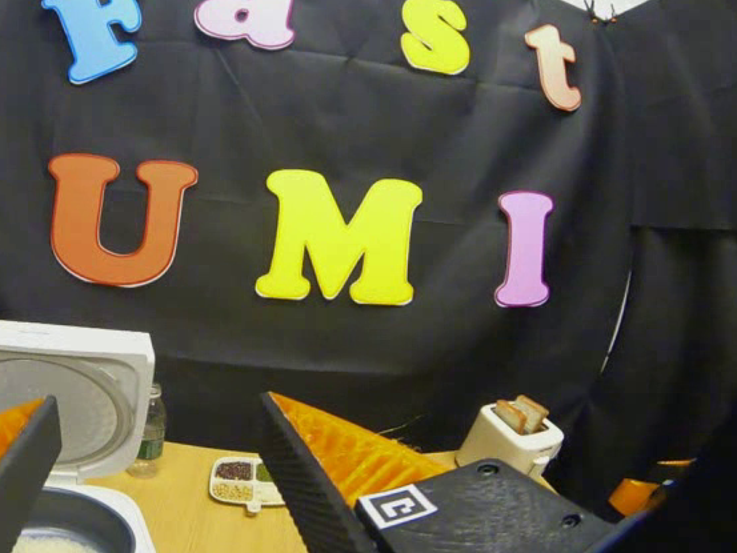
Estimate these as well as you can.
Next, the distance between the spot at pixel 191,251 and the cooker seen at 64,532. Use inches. about 24.4 inches
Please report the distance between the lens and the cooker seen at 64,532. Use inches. about 12.8 inches
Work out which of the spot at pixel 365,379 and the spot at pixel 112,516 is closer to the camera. the spot at pixel 112,516
